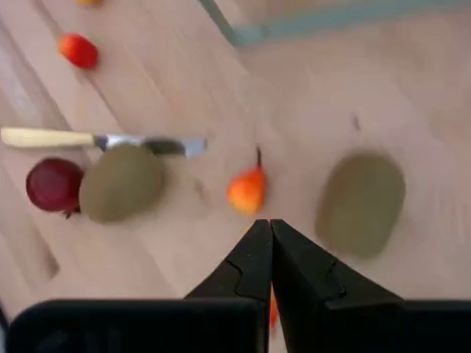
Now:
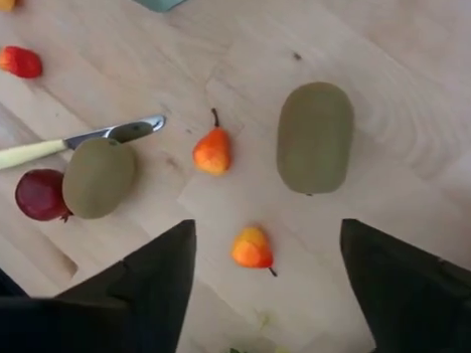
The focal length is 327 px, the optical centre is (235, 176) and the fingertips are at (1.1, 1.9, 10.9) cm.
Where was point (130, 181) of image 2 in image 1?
[151, 196]
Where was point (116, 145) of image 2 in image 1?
[149, 155]
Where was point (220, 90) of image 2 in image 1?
[271, 132]
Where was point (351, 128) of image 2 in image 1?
[401, 204]
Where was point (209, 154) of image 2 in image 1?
[245, 191]
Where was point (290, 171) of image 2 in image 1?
[332, 229]
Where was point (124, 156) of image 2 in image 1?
[154, 170]
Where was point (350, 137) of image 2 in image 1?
[399, 213]
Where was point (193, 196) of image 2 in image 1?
[213, 228]
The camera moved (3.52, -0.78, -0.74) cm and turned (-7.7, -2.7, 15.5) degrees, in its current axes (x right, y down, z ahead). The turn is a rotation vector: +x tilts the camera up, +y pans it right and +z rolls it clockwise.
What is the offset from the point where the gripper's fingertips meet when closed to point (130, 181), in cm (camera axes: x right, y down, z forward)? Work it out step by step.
Same point in image 1: (151, 196)
Lens distortion: small
Without the rotation = (151, 196) rotated by (7.7, 2.7, -15.5) degrees = (170, 172)
Disparity in x = 170 - 130 = 40 px
Pixels from centre = 170 - 235 = -65 px
Depth = (focal length * move right - pixels from centre * move ahead) / disparity = (327 * 3.52 - (-65) * (-0.74)) / 40 = (1151.04 - 48.1) / 40 = 1102.94 / 40 = 27.6 cm
Right of the camera = (x - centre x) * depth / focal length = (130 - 235) * 27.6 / 327 = -8.9 cm
Down from the camera = (y - centre y) * depth / focal length = (181 - 176) * 27.6 / 327 = 0.4 cm
From the fingertips = (right, down, depth) - fingertips = (-8.9, 0.4, 27.6) - (1.1, 1.9, 10.9) = (-10.0, -1.5, 16.7) cm
Between the fingers? no
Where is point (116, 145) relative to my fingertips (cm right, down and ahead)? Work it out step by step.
Same point in image 1: (149, 155)
Lens distortion: small
Without the rotation = (149, 155) rotated by (7.7, 2.7, -15.5) degrees = (156, 133)
Disparity in x = 156 - 116 = 40 px
Pixels from centre = 156 - 235 = -79 px
Depth = (focal length * move right - pixels from centre * move ahead) / disparity = (327 * 3.52 - (-79) * (-0.74)) / 40 = (1151.04 - 58.46) / 40 = 1092.58 / 40 = 27.3 cm
Right of the camera = (x - centre x) * depth / focal length = (116 - 235) * 27.3 / 327 = -9.9 cm
Down from the camera = (y - centre y) * depth / focal length = (145 - 176) * 27.3 / 327 = -2.6 cm
From the fingertips = (right, down, depth) - fingertips = (-9.9, -2.6, 27.3) - (1.1, 1.9, 10.9) = (-11.0, -4.5, 16.4) cm
Between the fingers? no
